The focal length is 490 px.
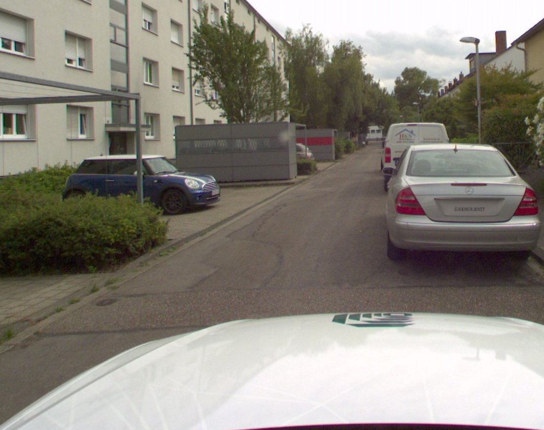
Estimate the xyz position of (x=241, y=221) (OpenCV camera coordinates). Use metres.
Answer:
(-0.55, 0.09, 10.34)

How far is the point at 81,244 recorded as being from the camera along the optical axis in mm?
6772

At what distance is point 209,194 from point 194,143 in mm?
7979

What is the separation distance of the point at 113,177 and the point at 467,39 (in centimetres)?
1081

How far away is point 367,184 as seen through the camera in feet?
51.2

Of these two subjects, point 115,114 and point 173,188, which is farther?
point 115,114

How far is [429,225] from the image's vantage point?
16.8ft

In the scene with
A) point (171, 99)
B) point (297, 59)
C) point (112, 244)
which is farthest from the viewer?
point (297, 59)

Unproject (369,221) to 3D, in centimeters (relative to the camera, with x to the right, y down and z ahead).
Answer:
(182, 12, 897)

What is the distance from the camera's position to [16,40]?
695 inches

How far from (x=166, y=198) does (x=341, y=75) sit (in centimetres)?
3842

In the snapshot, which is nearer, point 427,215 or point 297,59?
point 427,215

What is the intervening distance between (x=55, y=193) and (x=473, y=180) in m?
5.86

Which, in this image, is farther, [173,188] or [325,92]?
[325,92]

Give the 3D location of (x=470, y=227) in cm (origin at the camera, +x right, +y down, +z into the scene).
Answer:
(210, 15, 496)

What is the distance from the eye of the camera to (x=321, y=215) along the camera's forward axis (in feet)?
32.6

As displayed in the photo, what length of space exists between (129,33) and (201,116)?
31.6ft

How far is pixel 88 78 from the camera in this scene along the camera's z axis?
69.4ft

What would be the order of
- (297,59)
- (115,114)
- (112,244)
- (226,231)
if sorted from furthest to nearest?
(297,59) → (115,114) → (226,231) → (112,244)

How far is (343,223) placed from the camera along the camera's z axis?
352 inches

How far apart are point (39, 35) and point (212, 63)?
327 inches

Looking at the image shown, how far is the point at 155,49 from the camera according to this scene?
26.3 meters

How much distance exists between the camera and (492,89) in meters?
17.3
